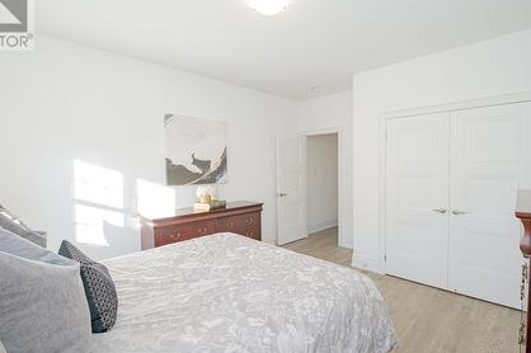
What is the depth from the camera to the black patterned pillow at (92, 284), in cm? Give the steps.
Edge pixels: (65, 239), (105, 332)
Real span across the line of sight ≈ 42.9 cm
Apparent span = √((105 − 65)² + (332 − 239)²) = 101 px
Focal length ≈ 270 px
Depth = focal length × real span / apparent span = 270 × 42.9 / 101 = 114.7 cm
